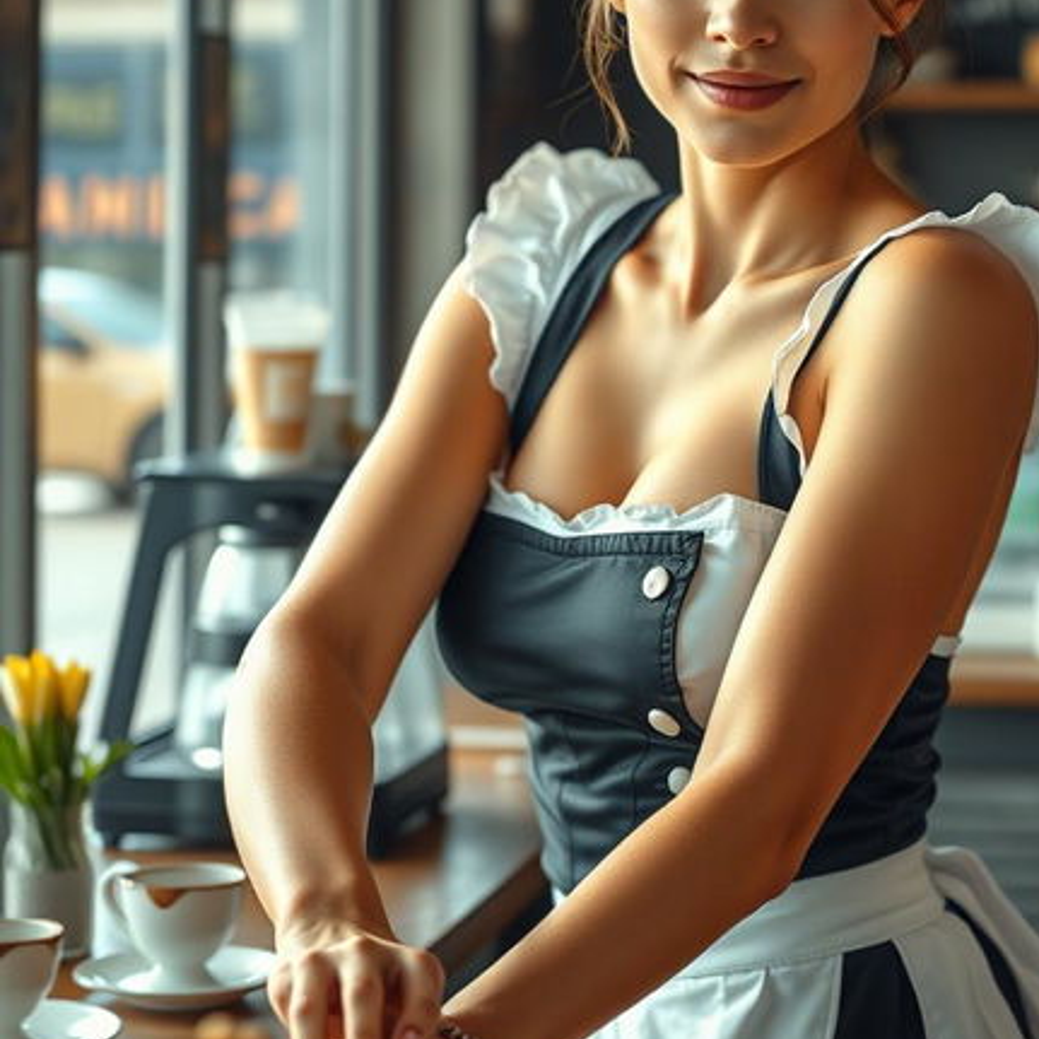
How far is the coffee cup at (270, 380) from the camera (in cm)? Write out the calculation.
Endpoints: (275, 290), (284, 466)
Real size ≈ 17.8 cm
Size in pixels = sqrt((284 - 275)^2 + (466 - 290)^2) = 176 px
Focal length ≈ 2370 px
Depth = focal length * real size / size in pixels = 2370 * 17.8 / 176 = 239.7 cm
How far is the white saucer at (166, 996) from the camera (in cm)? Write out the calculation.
Endpoints: (74, 982), (270, 970)
Real size ≈ 13.5 cm
Size in pixels = sqrt((270 - 74)^2 + (982 - 970)^2) = 196 px
Depth = focal length * real size / size in pixels = 2370 * 13.5 / 196 = 163.2 cm
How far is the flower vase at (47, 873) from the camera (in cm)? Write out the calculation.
Endpoints: (81, 809), (75, 959)
Real size ≈ 11.6 cm
Size in pixels = sqrt((81 - 75)^2 + (959 - 809)^2) = 150 px
Depth = focal length * real size / size in pixels = 2370 * 11.6 / 150 = 183.3 cm
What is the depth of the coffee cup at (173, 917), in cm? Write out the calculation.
Endpoints: (103, 886), (244, 886)
Real size ≈ 9.6 cm
Size in pixels = 244 - 103 = 141 px
Depth = focal length * real size / size in pixels = 2370 * 9.6 / 141 = 161.4 cm
